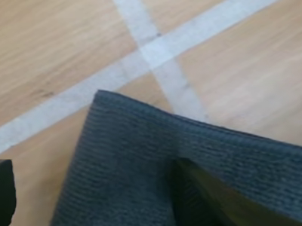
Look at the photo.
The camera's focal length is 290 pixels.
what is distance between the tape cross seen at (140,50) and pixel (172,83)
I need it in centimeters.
2.1 cm
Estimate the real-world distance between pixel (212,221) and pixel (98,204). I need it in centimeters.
5.7 cm
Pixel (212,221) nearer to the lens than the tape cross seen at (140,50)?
yes
